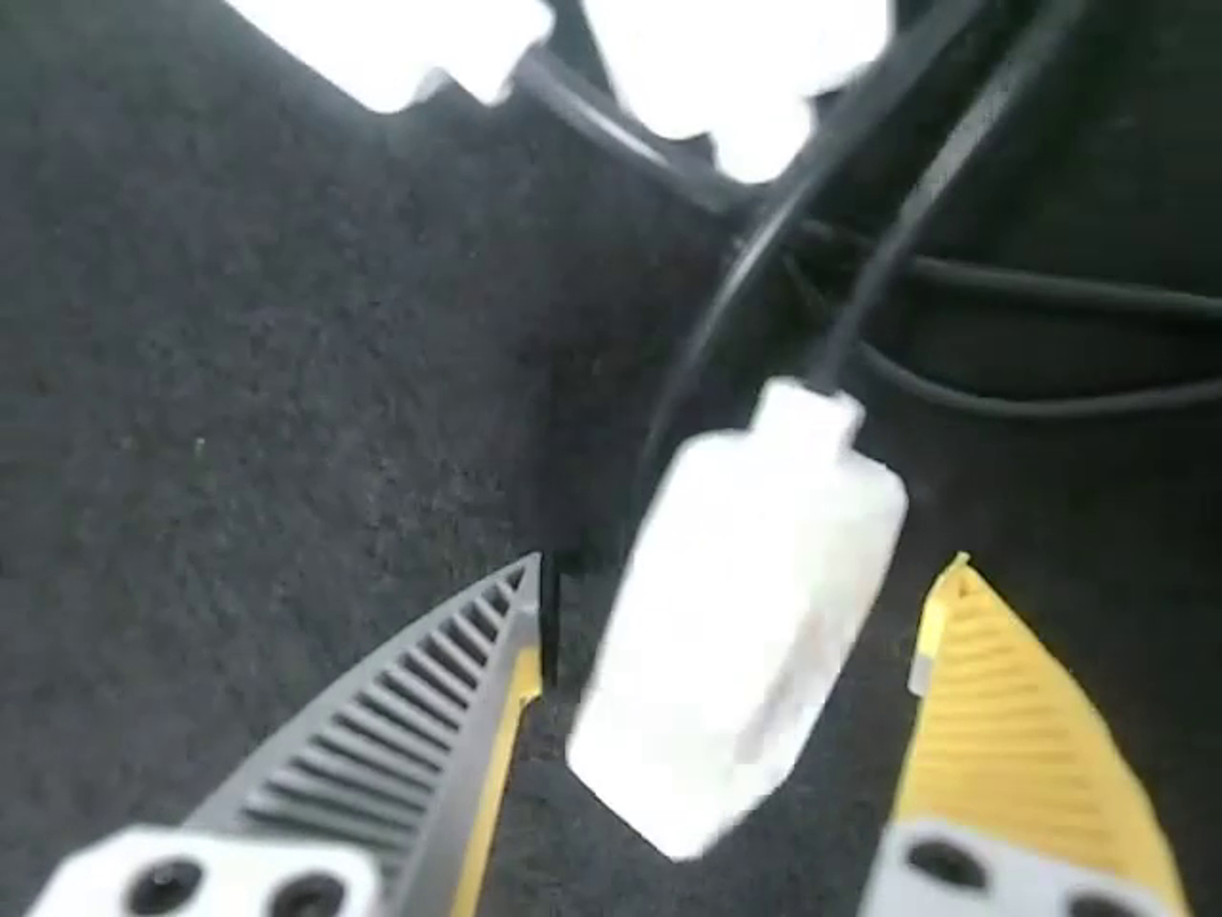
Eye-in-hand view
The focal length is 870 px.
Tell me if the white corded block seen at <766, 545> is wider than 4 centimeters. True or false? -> false
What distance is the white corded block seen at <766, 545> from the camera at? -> 9.1 centimeters
